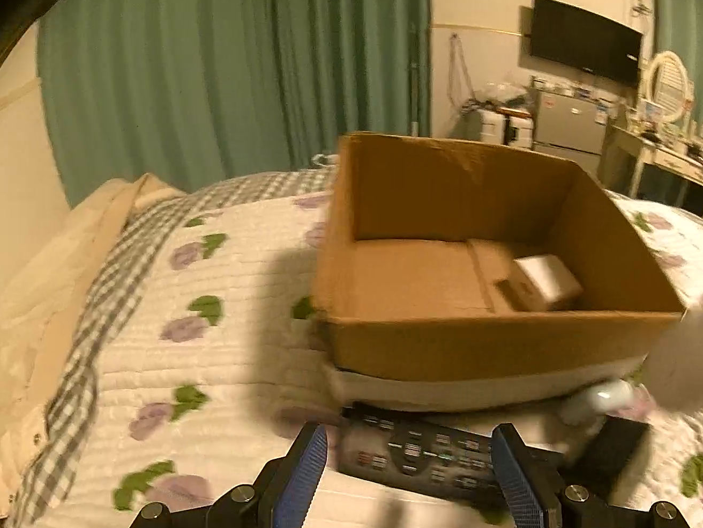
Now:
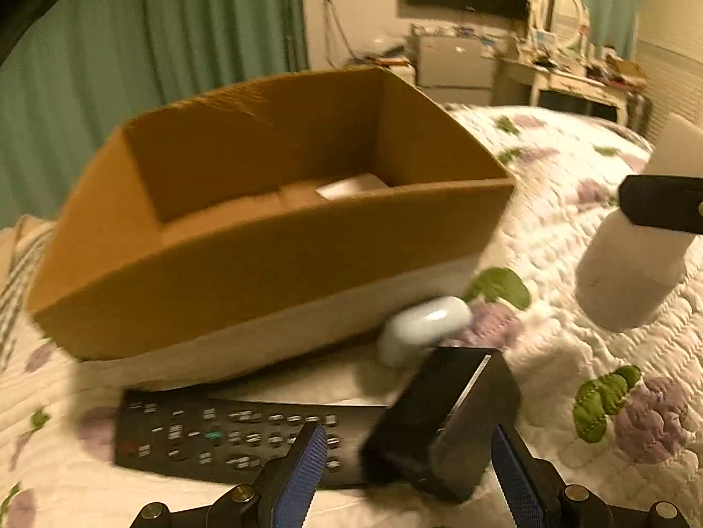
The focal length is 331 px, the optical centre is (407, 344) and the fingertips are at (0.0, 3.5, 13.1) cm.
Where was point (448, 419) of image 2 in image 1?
[622, 469]
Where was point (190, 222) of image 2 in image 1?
[383, 248]
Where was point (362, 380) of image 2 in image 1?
[545, 429]
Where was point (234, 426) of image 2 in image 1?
[463, 452]
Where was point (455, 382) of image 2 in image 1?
[625, 445]
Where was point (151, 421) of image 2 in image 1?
[386, 436]
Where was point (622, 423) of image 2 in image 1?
out of view
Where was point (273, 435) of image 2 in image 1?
[490, 463]
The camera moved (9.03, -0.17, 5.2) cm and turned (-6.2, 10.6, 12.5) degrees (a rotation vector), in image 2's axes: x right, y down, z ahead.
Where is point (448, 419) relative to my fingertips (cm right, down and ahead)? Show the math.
Same point in image 1: (622, 469)
Lens distortion: too large to triangulate
Depth ≈ 12.9 cm
Right of the camera = (x - centre x) · depth / focal length = (448 - 407) · 12.9 / 331 = 1.6 cm
Down from the camera = (y - centre y) · depth / focal length = (419 - 344) · 12.9 / 331 = 2.9 cm
Offset = (right, down, depth) - fingertips = (1.6, 2.9, 12.9) - (0.0, 3.5, 13.1) = (1.6, -0.6, -0.2) cm
Between the fingers? yes
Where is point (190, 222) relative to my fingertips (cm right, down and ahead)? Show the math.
Same point in image 1: (383, 248)
Lens distortion: too large to triangulate
Depth ≈ 22.7 cm
Right of the camera ≈ -18.8 cm
Down from the camera ≈ -10.6 cm
Offset = (right, down, depth) - fingertips = (-18.8, -10.6, 22.7) - (0.0, 3.5, 13.1) = (-18.8, -14.1, 9.6) cm
Between the fingers? no
